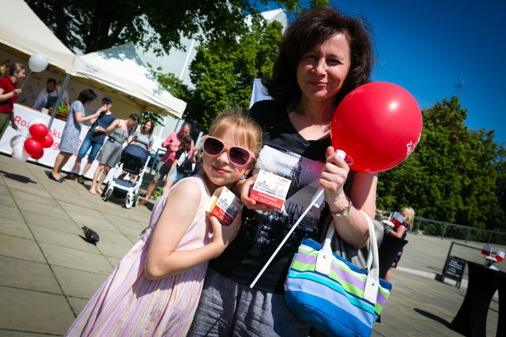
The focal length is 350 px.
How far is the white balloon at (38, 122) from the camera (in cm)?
629.7
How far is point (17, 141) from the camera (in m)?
6.113
